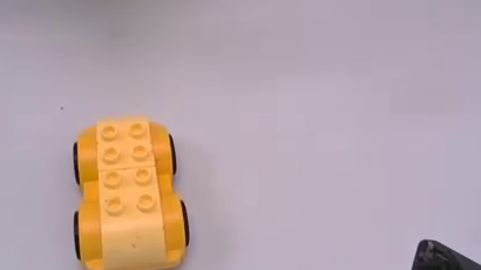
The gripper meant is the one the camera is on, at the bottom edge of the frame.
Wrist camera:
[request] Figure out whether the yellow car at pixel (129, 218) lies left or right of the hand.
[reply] Left
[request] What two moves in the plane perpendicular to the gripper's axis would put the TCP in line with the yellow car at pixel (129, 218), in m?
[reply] 0.029 m left, 0.083 m down
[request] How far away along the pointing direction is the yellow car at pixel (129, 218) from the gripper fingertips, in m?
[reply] 0.113 m
